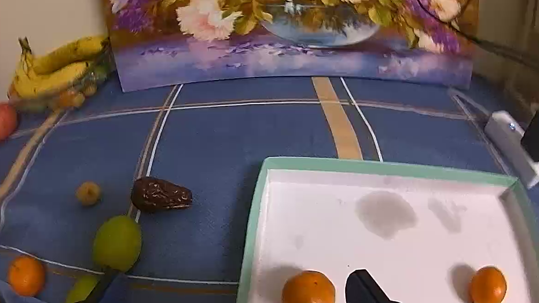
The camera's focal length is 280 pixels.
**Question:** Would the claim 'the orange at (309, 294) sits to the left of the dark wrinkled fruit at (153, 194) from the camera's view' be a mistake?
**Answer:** Yes

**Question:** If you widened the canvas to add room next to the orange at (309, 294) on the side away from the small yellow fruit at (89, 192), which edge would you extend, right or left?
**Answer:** Right

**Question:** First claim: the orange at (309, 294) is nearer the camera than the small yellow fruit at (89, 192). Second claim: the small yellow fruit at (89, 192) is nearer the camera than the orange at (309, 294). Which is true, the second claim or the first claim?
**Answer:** The first claim

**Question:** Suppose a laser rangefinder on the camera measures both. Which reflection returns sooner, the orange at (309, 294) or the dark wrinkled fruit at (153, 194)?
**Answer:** The orange

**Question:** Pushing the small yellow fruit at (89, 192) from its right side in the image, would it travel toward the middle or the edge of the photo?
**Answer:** The edge

